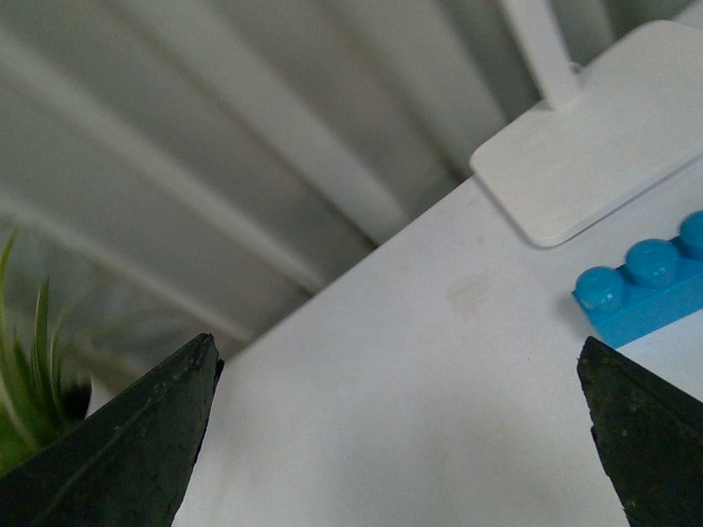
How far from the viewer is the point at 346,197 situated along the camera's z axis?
0.550 metres

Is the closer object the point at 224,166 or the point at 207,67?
the point at 207,67

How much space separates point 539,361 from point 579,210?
13.2cm

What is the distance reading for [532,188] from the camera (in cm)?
40.9

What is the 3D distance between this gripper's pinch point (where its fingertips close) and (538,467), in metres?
0.246

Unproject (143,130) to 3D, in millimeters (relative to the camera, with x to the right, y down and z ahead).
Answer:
(-213, -143, 446)

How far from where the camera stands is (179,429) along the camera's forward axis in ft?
0.267

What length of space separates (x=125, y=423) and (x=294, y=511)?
37.7cm

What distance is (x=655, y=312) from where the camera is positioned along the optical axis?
277mm

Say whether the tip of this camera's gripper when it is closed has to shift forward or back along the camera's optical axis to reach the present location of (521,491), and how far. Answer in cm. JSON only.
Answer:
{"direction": "forward", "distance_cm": 18.5}

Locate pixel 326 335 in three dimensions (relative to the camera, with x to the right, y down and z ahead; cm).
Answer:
(-2.8, 7.5, 50.5)

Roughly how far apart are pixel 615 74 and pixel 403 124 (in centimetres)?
22.1

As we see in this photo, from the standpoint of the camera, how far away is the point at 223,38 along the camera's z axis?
40.7 centimetres

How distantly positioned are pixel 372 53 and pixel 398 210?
0.627 feet

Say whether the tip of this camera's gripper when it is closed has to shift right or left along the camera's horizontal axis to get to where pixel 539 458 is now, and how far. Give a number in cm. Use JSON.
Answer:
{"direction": "right", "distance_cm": 11.6}

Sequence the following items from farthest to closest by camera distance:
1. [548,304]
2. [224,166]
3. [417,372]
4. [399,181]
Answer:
1. [399,181]
2. [224,166]
3. [417,372]
4. [548,304]

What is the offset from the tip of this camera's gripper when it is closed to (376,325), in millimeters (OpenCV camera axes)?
(16, 40, 361)

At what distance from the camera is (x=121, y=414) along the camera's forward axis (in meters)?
0.071

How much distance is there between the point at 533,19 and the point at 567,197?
0.153m

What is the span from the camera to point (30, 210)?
1.512ft

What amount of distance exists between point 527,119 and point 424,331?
0.843 feet

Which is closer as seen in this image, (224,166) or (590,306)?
(590,306)

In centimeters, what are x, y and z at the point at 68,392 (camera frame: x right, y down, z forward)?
(-35.2, 15.3, 54.1)

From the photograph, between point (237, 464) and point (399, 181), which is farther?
point (399, 181)

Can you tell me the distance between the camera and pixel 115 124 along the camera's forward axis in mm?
433

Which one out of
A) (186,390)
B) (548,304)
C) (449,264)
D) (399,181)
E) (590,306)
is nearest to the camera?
(186,390)

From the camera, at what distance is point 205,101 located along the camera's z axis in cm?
45.8
